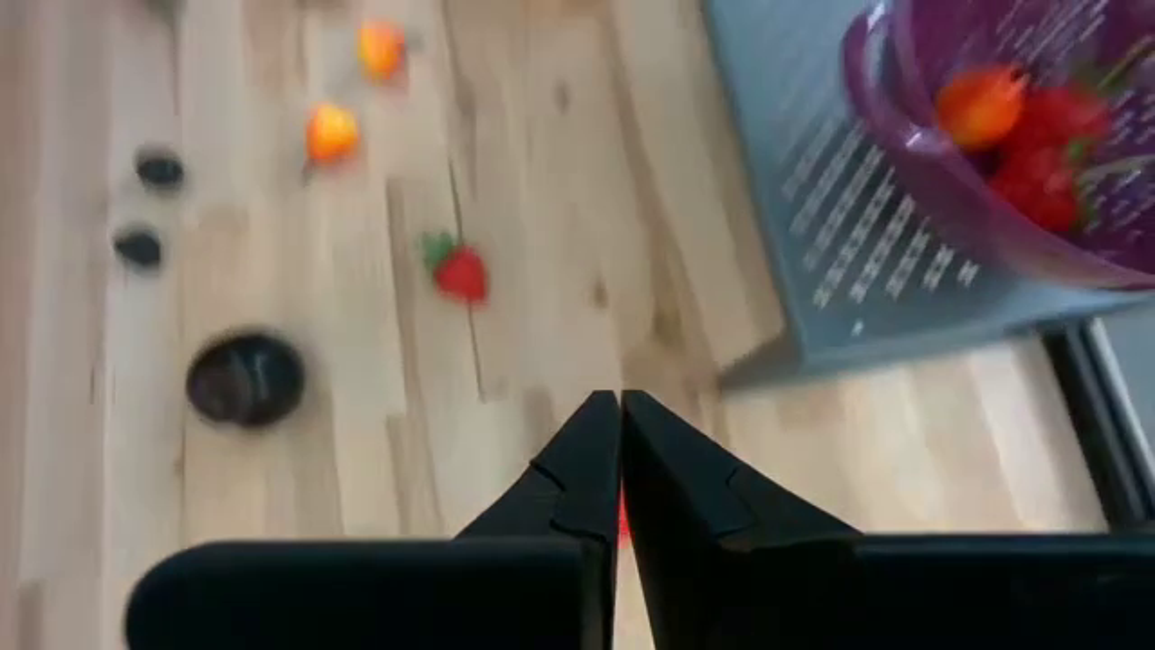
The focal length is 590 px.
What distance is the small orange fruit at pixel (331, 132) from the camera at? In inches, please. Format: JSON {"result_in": 14.7}
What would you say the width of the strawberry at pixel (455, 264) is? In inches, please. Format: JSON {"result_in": 1.3}
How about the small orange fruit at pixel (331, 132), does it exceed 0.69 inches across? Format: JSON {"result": true}
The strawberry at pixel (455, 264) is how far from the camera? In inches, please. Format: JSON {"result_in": 13.9}
